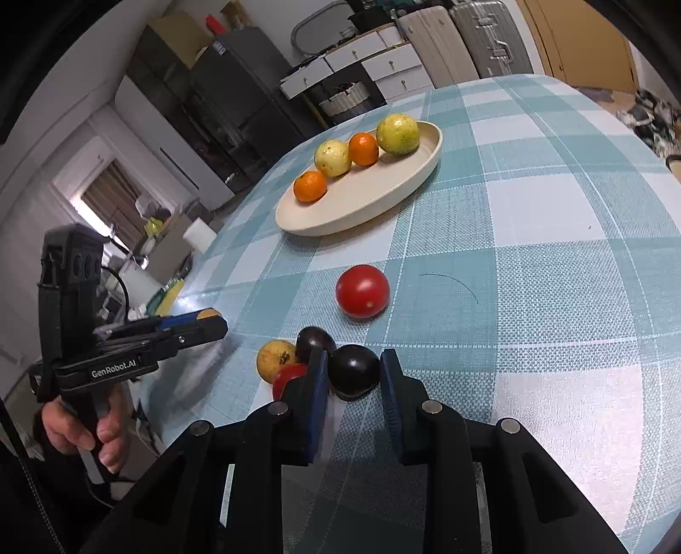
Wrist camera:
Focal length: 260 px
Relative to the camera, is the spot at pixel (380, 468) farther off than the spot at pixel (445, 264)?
No

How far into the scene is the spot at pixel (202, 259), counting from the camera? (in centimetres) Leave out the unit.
45.0

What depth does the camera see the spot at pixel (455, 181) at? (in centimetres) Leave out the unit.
19.0

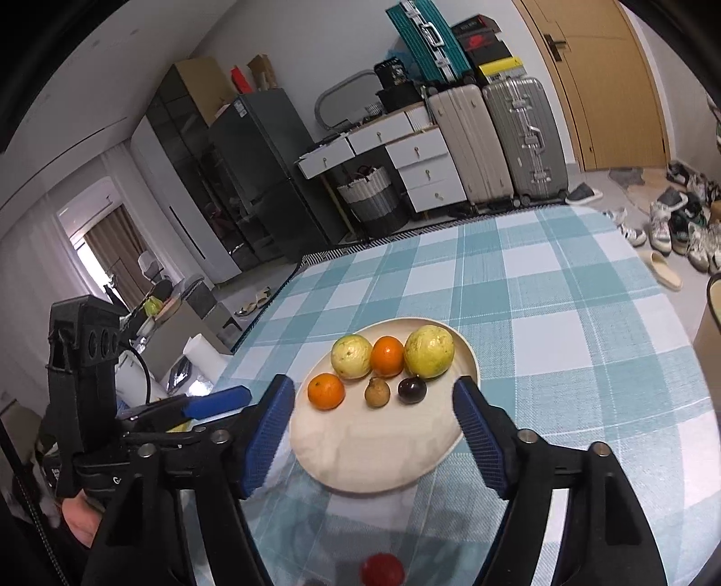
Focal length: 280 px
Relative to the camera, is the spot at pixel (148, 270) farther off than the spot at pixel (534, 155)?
Yes

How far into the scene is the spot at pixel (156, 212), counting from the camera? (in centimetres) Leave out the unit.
249.3

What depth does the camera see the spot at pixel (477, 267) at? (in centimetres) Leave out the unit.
36.6

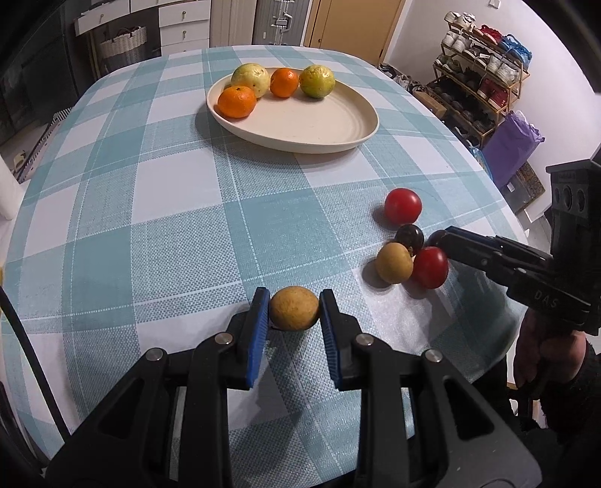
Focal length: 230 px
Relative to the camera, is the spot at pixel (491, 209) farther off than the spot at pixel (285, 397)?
Yes

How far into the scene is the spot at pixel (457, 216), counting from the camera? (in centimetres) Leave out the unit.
22.9

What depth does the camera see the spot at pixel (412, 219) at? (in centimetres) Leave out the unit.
18.0

